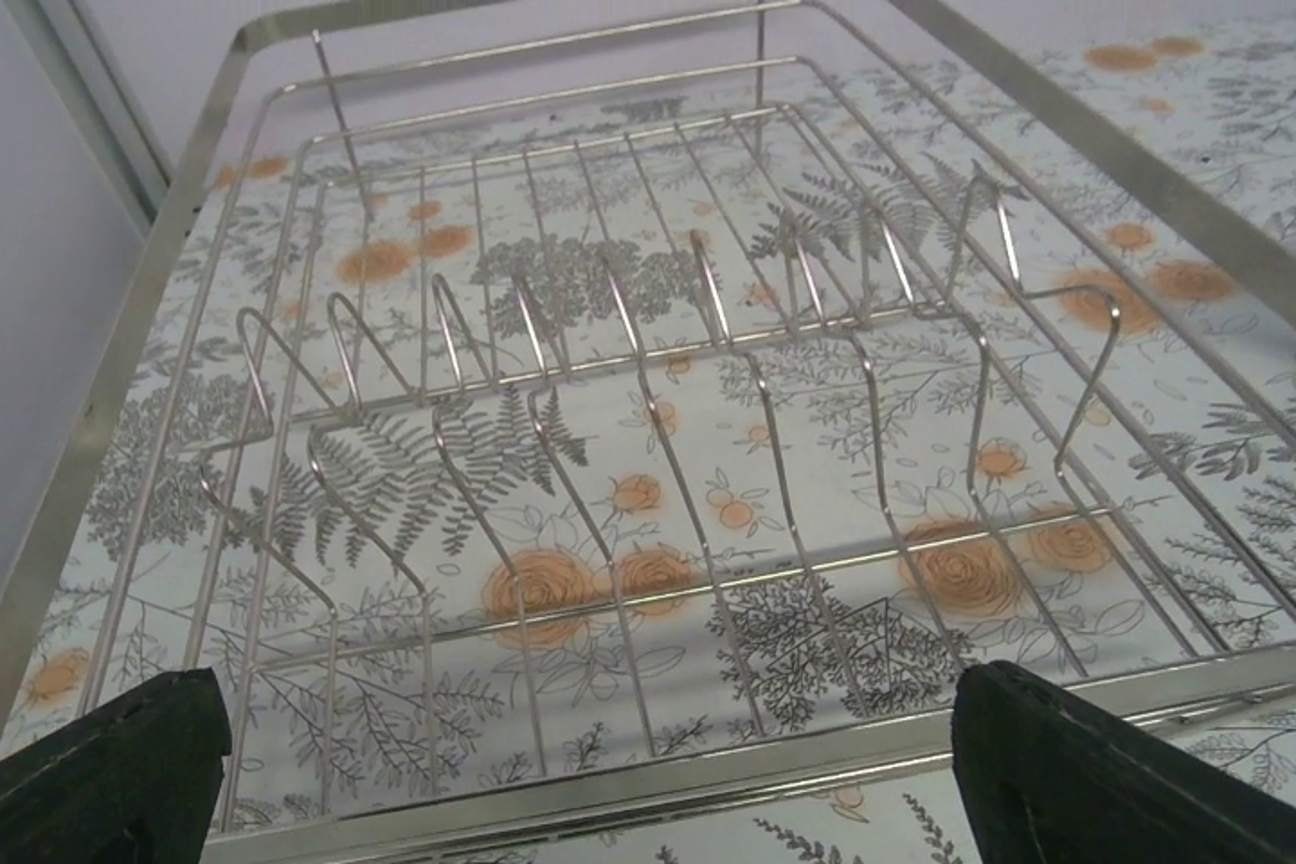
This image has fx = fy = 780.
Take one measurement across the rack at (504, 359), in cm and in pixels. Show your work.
Actual size ≈ 42.1 cm
Opposite edges: (227, 439), (1278, 413)
Apparent size = √((1278 − 227)² + (439 − 413)²) = 1051 px
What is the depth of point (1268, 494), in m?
0.273
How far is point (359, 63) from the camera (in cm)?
50.3
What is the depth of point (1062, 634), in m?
0.247
